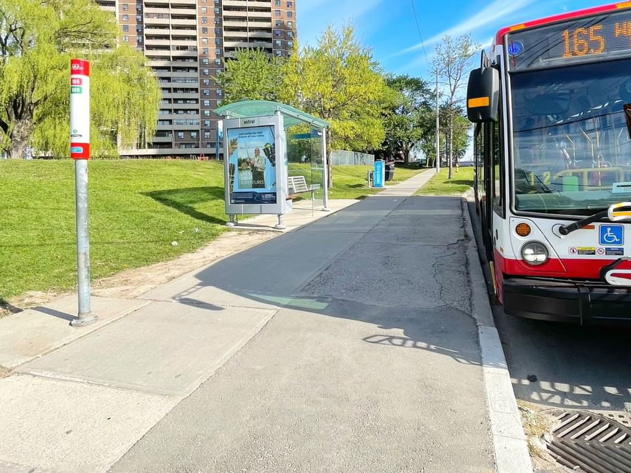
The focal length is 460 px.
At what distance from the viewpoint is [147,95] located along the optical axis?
2736 centimetres

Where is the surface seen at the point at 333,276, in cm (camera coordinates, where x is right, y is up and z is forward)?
(27, -55, 683)

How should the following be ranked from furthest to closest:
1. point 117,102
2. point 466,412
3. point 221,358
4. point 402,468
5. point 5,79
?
point 117,102, point 5,79, point 221,358, point 466,412, point 402,468

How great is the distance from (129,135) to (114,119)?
4.80 feet

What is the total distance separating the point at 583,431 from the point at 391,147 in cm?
6194

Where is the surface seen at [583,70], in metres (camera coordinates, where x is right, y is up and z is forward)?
(2.09, 1.30, 3.37)

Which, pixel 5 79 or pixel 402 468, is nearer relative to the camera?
pixel 402 468

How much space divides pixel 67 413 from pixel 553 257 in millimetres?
3539

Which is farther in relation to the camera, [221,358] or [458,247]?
[458,247]

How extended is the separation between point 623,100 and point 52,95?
2541cm

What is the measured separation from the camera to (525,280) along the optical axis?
3531 mm

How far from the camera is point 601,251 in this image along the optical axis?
3.26m

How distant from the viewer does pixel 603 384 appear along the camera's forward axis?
3.59 m

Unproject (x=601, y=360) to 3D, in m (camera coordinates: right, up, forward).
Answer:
(2.44, -1.03, 3.98)

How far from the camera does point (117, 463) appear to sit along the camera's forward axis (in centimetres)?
276

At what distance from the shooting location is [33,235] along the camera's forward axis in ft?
30.7

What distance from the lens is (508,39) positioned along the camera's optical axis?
11.9 ft

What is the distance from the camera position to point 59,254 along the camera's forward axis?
827cm

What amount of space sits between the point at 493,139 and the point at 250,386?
3180 millimetres

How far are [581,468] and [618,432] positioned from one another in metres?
0.52

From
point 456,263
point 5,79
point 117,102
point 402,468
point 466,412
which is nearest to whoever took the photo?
point 402,468

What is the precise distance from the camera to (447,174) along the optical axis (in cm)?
3707

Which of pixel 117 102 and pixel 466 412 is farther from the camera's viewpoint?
pixel 117 102
